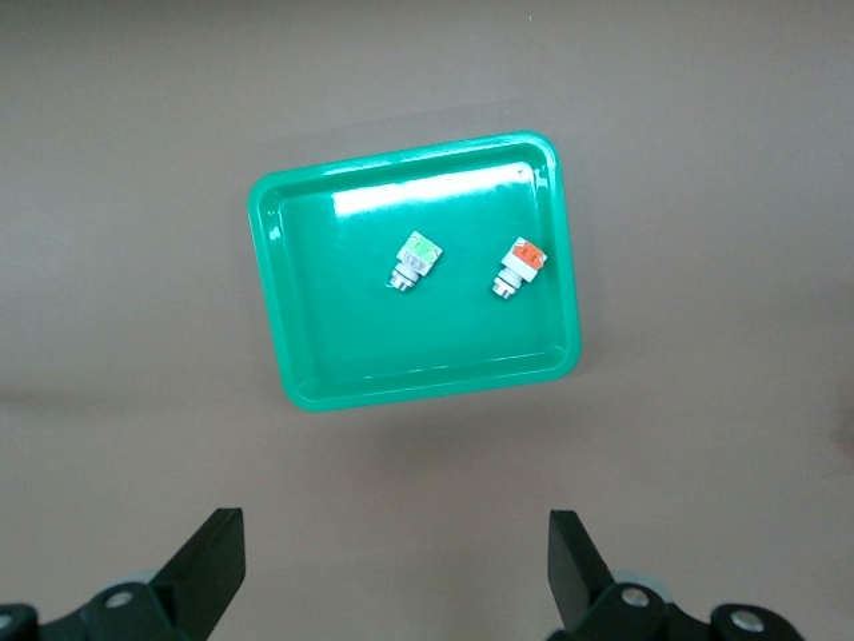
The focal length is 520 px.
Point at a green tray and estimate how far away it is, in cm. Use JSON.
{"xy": [356, 341], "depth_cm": 60.2}
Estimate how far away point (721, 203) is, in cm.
55.6
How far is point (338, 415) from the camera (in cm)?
61.8
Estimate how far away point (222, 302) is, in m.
0.60
